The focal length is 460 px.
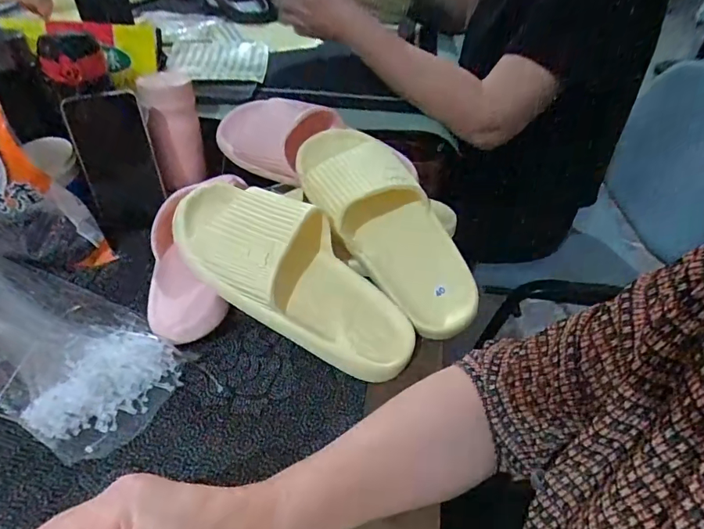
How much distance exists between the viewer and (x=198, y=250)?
0.425m

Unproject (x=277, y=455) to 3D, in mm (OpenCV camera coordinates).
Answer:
(-60, 152, 370)

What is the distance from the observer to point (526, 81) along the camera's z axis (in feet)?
2.678

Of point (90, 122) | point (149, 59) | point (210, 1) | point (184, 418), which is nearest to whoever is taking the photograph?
point (184, 418)

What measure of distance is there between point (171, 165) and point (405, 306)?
0.363 m

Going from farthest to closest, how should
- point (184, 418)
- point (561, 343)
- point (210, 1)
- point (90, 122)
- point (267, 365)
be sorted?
point (210, 1), point (90, 122), point (267, 365), point (184, 418), point (561, 343)

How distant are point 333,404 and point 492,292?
527 mm

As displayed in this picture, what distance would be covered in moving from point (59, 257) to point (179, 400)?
0.797 feet

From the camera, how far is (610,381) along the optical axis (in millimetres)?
262

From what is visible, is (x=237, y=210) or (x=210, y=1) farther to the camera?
(x=210, y=1)

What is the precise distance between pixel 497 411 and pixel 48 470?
339mm

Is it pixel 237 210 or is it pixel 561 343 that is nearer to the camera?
pixel 561 343

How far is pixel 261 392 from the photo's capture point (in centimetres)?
41.0

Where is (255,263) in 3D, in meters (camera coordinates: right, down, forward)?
(-0.086, -0.001, 0.413)

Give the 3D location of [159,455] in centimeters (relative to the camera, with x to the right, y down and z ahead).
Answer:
(-15.3, 15.1, 36.6)

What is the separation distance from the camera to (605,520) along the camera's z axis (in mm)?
238

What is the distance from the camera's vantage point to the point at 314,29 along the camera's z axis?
783mm

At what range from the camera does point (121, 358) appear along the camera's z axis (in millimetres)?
402

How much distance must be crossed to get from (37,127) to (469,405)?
22.83 inches

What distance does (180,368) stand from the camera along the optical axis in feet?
1.368

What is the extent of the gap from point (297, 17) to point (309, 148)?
364mm

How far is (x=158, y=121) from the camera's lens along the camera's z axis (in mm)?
573

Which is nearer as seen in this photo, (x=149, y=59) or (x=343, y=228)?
(x=343, y=228)
